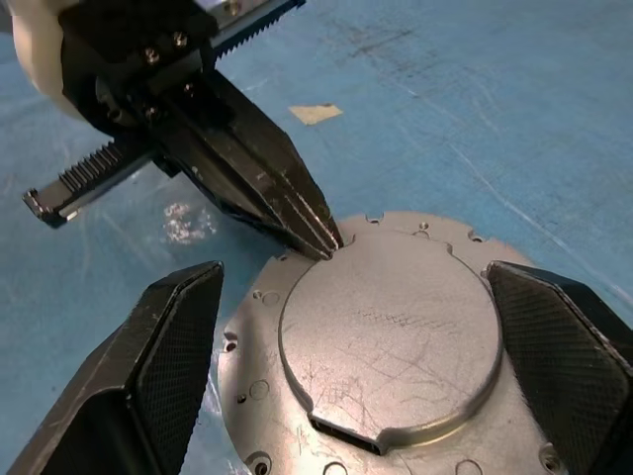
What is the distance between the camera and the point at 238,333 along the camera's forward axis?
0.344 feet

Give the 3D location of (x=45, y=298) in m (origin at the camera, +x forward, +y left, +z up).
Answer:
(0.173, 0.119, -0.026)

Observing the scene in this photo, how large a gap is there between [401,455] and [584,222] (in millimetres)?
136

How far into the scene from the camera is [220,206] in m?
0.119

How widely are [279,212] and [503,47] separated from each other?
0.807 ft

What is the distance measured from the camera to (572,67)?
0.242 m

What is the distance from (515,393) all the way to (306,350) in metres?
0.047

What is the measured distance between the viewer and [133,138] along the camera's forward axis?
0.424 ft

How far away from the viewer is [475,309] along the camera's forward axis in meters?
0.095

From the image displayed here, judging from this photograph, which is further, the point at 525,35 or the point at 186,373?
the point at 525,35

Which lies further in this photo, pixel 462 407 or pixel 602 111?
pixel 602 111

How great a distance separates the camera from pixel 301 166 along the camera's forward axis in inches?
4.72

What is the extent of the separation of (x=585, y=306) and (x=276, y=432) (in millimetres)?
67

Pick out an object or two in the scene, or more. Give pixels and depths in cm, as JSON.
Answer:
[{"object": "lid", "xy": [391, 321], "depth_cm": 9.5}]

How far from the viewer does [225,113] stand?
4.87 inches

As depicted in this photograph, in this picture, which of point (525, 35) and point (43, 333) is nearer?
point (43, 333)

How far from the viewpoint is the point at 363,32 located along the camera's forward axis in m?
0.322

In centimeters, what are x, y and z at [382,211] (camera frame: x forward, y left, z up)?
(18.3, -3.2, 1.3)
